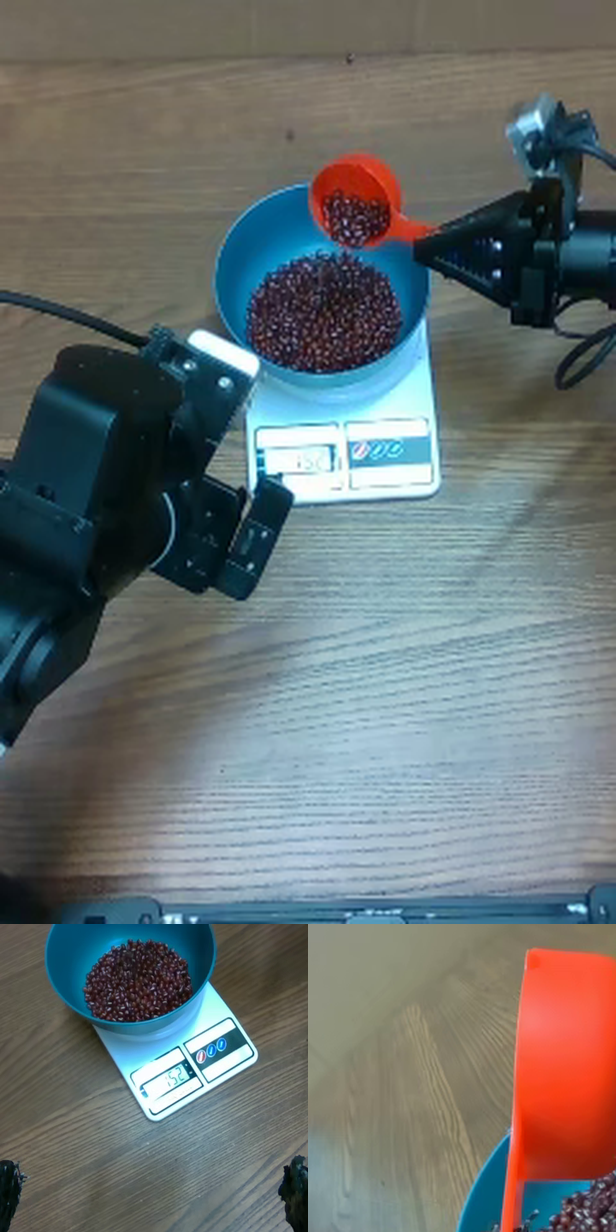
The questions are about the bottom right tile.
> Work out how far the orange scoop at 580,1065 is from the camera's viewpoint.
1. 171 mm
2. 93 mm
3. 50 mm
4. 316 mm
2. 93 mm
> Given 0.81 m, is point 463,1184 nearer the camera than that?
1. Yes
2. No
1. Yes
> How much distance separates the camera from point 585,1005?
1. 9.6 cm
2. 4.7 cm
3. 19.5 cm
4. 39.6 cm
1. 9.6 cm
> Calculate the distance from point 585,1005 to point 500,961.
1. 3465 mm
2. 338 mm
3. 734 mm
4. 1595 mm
3. 734 mm
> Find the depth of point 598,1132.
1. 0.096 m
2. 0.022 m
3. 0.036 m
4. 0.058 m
1. 0.096 m
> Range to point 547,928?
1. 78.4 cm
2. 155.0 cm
1. 78.4 cm
